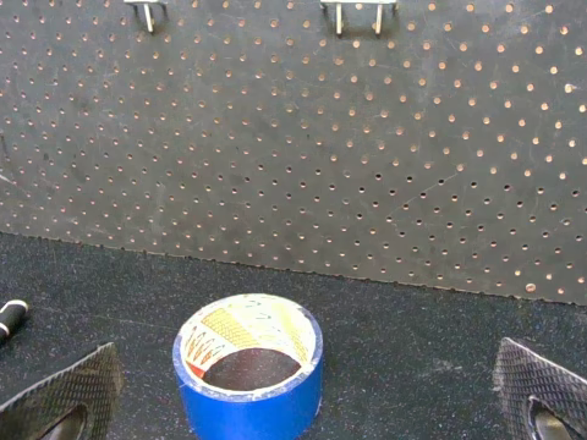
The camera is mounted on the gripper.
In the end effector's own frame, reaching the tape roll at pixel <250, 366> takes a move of 0.05 m to the left, 0.16 m down and 0.14 m forward.
